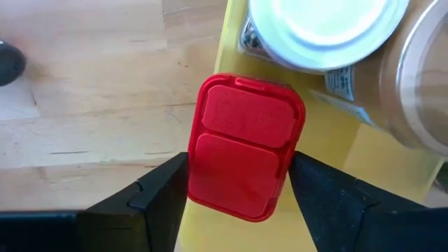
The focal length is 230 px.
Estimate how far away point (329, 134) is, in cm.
18.1
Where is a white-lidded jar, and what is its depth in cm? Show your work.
Pixel: (322, 28)
Edge pixels: (257, 36), (388, 36)
Apparent size = 388 - 257 = 131 px
Real size ≈ 3.8 cm
Distance from the camera = focal length × real size / apparent size = 230 × 3.8 / 131 = 6.7 cm
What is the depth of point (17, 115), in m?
0.21
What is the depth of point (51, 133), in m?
0.21
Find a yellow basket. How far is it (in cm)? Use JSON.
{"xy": [336, 147], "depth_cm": 18.4}
